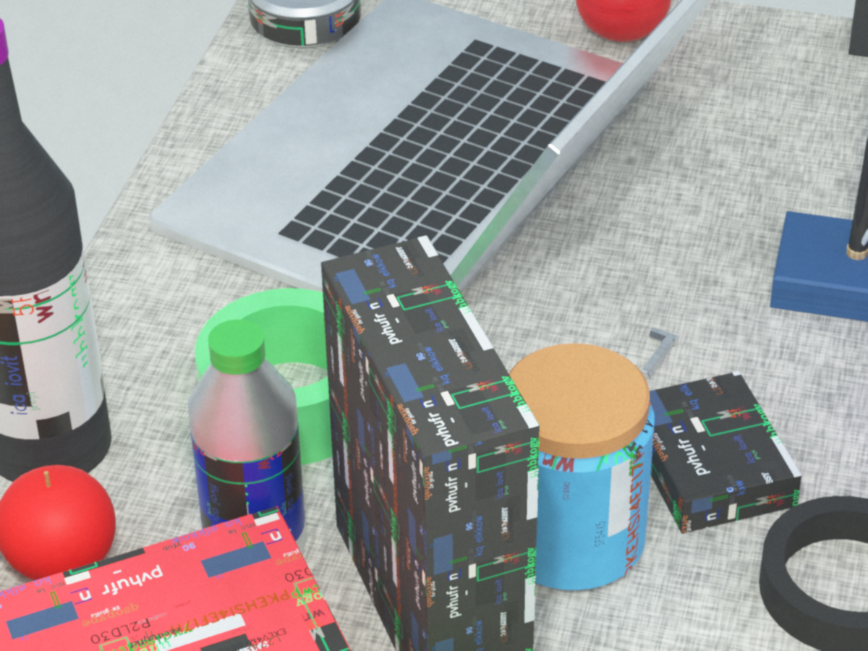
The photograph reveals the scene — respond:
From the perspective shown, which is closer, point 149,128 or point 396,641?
point 396,641

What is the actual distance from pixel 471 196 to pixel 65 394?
351 millimetres

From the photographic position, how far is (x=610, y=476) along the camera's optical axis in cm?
118.9

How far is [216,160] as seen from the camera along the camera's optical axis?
5.042 feet

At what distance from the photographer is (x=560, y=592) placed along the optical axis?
1.251m

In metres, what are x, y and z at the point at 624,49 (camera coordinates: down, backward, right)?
(-0.206, -1.653, 0.142)

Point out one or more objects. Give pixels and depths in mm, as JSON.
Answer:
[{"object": "box", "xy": [429, 455], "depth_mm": 1049}, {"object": "laptop", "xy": [409, 143], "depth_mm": 1547}]

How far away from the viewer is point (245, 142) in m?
1.553

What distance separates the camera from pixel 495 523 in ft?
3.601

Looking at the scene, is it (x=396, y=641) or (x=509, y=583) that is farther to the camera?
(x=396, y=641)

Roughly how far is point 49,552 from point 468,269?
0.312 m

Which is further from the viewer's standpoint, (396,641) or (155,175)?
(155,175)

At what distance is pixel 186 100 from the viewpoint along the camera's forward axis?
1611mm

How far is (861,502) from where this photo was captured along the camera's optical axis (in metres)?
1.268

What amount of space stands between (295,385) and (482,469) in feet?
1.093

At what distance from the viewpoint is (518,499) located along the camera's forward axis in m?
1.093

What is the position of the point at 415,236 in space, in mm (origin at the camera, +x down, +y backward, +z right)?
(-59, -1470, -12)

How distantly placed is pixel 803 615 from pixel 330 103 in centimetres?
56.5
